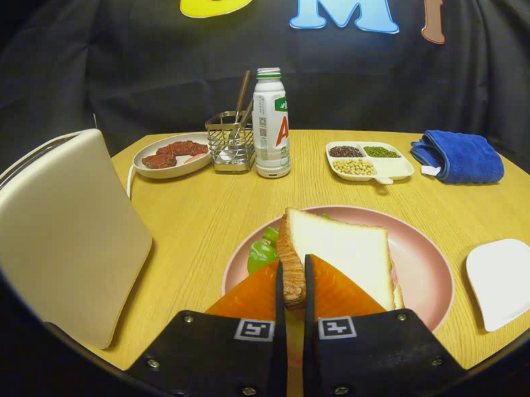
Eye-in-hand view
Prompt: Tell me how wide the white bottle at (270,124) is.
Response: 5.7 centimetres

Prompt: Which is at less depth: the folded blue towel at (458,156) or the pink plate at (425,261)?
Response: the pink plate

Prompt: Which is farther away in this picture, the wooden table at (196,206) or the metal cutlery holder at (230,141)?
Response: the metal cutlery holder

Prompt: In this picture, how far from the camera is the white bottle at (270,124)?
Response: 33.5 centimetres

